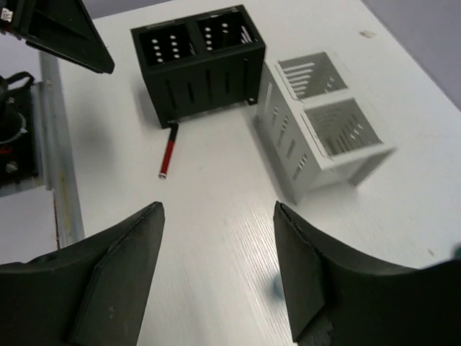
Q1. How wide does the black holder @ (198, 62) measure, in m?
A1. approximately 0.186 meters

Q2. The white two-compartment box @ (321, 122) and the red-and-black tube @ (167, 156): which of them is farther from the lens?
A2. the red-and-black tube

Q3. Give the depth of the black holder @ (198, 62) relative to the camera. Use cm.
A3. approximately 40.6 centimeters

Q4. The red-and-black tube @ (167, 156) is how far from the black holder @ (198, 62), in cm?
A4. approximately 16.2 centimeters

